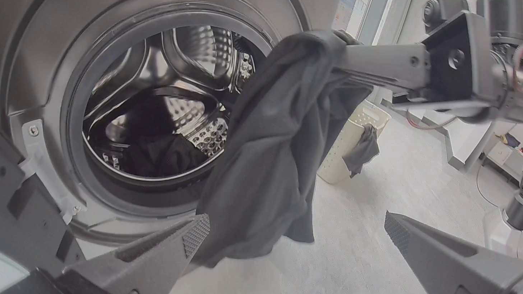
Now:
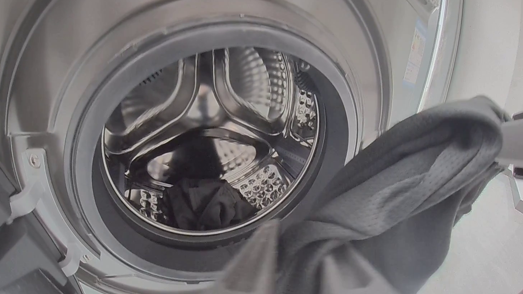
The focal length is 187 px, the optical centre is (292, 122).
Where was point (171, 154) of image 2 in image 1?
[126, 116]
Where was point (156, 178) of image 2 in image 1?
[114, 140]
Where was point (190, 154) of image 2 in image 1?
[143, 114]
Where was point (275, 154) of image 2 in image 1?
[222, 108]
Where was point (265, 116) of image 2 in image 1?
[212, 73]
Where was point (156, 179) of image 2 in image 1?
[114, 141]
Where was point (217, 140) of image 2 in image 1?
[167, 98]
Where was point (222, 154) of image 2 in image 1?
[173, 111]
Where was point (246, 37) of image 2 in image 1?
[191, 19]
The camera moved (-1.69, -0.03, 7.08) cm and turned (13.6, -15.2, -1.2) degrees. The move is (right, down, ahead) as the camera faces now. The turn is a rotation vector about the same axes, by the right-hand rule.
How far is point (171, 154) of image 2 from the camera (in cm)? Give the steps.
Match in image 1: (126, 116)
Lens distortion: too large to triangulate
Estimated depth ≈ 42.2 cm
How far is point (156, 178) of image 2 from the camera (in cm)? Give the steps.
Match in image 1: (114, 140)
Lens distortion: too large to triangulate
Estimated depth ≈ 40.8 cm
